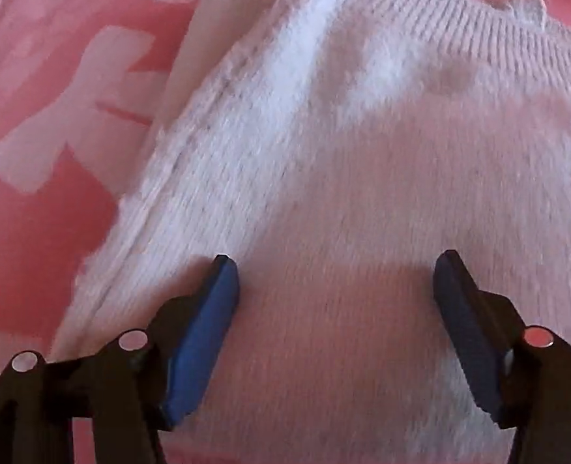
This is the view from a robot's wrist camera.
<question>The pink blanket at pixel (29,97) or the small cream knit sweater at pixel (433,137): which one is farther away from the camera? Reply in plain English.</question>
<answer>Out of the pink blanket at pixel (29,97) and the small cream knit sweater at pixel (433,137), the one further from the camera is the pink blanket.</answer>
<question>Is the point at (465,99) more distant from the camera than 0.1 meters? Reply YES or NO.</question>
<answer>YES</answer>
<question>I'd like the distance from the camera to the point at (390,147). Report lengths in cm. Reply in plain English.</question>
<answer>The point at (390,147) sits 14.3 centimeters from the camera.</answer>
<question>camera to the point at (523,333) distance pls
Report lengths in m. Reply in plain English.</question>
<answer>In camera coordinates, the point at (523,333) has a depth of 0.074 meters.</answer>
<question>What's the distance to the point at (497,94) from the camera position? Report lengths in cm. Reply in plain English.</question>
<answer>The range from the camera to the point at (497,94) is 15.8 centimeters.</answer>
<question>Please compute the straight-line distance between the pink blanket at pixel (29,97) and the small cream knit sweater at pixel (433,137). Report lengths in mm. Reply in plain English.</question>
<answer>The segment joining the pink blanket at pixel (29,97) and the small cream knit sweater at pixel (433,137) has a length of 196 millimeters.</answer>
